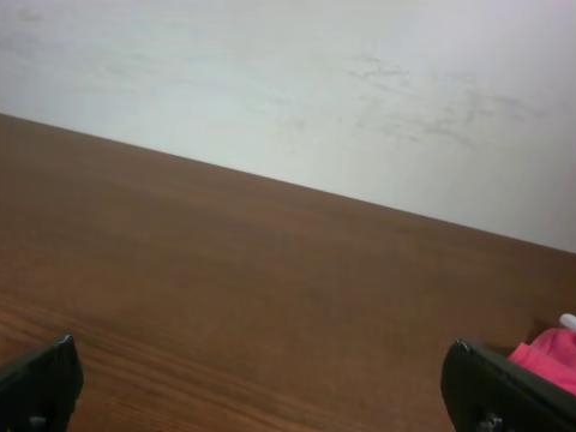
**Question:** What lateral and vertical jog brings the TCP onto the line toward the red cloth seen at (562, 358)?
**Answer:** 270 mm to the right, 191 mm down.

**Question:** Determine the axial distance between the fingertips and the red cloth.
**Answer:** 194 mm.

